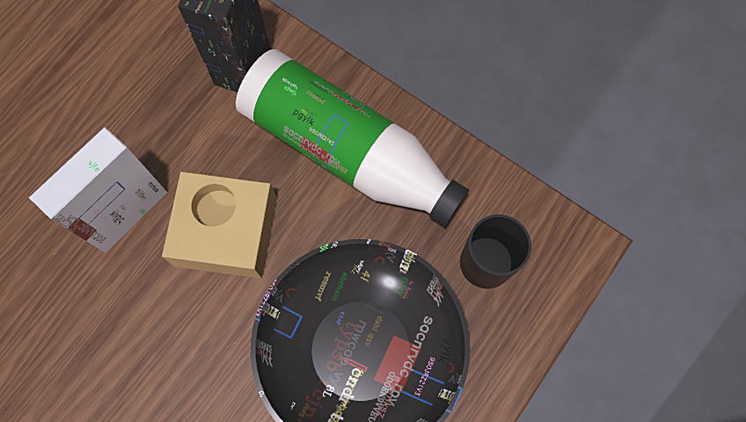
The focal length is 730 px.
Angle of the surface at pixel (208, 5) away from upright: 90°
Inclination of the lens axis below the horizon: 74°
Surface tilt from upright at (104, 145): 90°
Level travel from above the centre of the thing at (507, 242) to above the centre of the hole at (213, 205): 19 centimeters
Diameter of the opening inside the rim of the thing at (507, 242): 4 centimeters
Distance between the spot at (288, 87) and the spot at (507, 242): 18 centimeters
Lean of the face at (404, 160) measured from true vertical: 68°
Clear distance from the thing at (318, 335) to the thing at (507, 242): 2 centimeters
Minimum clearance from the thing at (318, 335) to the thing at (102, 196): 11 centimeters
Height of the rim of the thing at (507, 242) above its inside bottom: 5 centimeters
